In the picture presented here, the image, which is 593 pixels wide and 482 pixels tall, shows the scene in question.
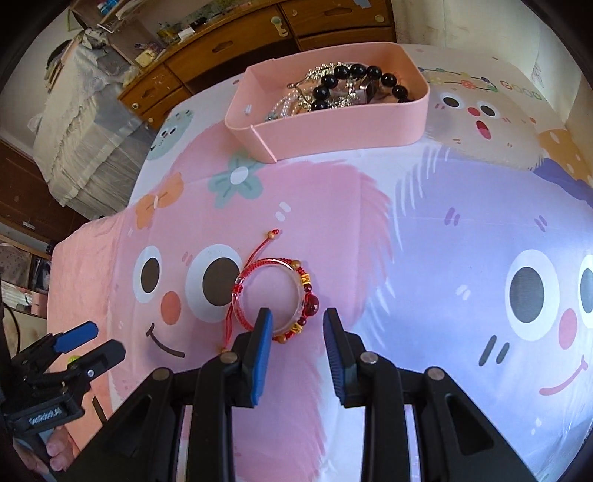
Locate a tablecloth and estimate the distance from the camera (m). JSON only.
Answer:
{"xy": [426, 230], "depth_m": 0.137}

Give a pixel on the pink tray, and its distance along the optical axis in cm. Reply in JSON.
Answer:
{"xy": [334, 122], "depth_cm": 14.5}

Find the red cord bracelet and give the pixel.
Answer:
[276,297]

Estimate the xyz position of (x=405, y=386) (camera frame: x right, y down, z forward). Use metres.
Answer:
(0.039, 0.047, 0.065)

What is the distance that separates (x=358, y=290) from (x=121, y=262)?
0.316 meters

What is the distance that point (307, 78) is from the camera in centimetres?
17.9

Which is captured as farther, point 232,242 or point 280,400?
point 232,242

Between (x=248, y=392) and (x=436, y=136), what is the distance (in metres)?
0.220

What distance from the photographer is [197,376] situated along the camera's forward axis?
0.231 feet

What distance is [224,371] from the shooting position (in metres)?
0.069

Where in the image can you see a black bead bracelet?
[360,83]

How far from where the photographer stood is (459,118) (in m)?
0.145

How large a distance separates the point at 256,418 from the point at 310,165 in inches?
8.33

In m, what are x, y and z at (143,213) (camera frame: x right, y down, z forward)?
(-0.214, -0.058, 0.261)

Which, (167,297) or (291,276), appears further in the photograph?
(167,297)

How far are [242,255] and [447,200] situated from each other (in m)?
0.166

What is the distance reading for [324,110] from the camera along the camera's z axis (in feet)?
0.443

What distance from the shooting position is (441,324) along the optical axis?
11.8cm

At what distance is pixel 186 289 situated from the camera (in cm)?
19.4

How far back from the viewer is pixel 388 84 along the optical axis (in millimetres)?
153

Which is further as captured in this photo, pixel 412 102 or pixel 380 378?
pixel 412 102
